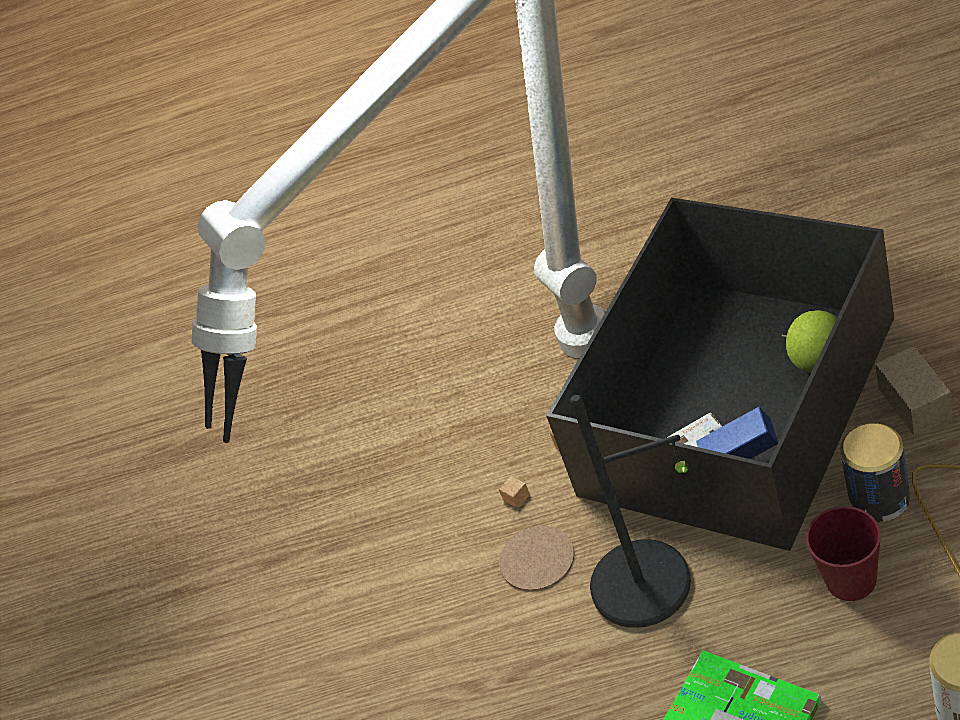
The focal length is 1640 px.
depth of the can at 875,471: 1.95 m
sensor-to-spot at 580,302 distance: 2.27 m
depth of the block at 514,492: 2.18 m
viewer distance to the cup at 845,546: 1.98 m
